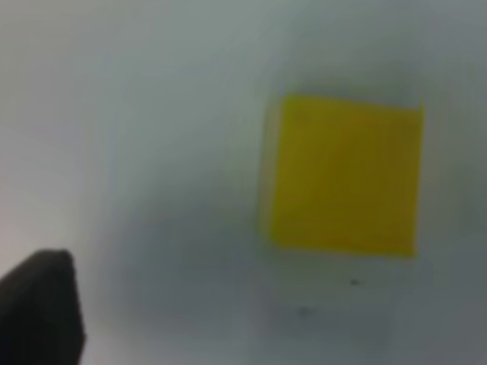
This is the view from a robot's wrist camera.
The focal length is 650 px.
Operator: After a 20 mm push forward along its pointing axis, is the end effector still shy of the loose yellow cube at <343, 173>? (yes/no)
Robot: yes
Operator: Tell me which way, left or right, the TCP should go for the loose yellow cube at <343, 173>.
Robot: Looks like right.
